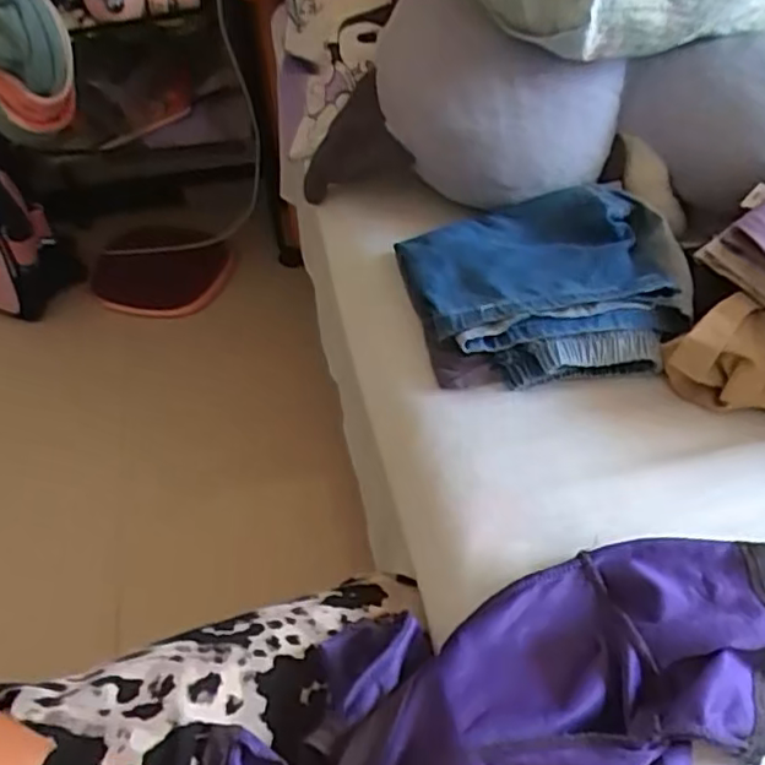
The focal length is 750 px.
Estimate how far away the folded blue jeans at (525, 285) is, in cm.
63.2
